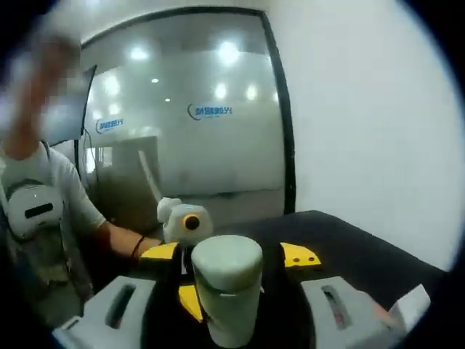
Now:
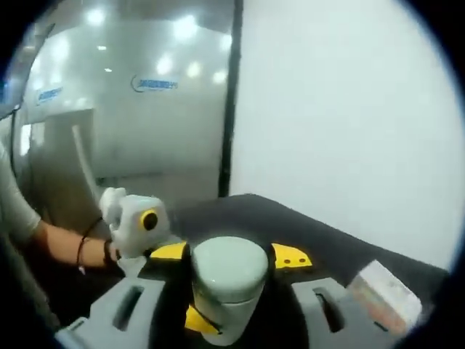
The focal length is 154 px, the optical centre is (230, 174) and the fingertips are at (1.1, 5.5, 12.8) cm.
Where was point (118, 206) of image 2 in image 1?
[167, 210]
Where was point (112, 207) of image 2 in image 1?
[162, 210]
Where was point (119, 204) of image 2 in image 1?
[169, 210]
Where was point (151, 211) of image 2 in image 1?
[192, 214]
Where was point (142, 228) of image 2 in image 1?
[185, 228]
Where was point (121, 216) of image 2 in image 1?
[169, 218]
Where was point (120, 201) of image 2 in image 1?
[171, 208]
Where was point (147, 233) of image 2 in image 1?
[190, 232]
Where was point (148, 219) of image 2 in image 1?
[189, 221]
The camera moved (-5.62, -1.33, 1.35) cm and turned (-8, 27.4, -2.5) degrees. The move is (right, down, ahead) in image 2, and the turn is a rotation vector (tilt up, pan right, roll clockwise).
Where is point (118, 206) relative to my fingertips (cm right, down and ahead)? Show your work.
In image 1: (167, 210)
Lens distortion: too large to triangulate
Depth ~ 13.8 cm
Right of the camera ~ -12.9 cm
Down from the camera ~ 3.7 cm
Offset = (right, down, depth) - fingertips = (-12.9, 3.7, 13.8) - (1.1, 5.5, 12.8) = (-14.0, -1.8, 1.0) cm
Between the fingers? no
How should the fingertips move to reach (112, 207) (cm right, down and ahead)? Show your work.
In image 1: (162, 210)
Lens distortion: too large to triangulate
Depth ~ 13.3 cm
Right of the camera ~ -13.5 cm
Down from the camera ~ 3.8 cm
Offset = (right, down, depth) - fingertips = (-13.5, 3.8, 13.3) - (1.1, 5.5, 12.8) = (-14.6, -1.7, 0.5) cm
Between the fingers? no
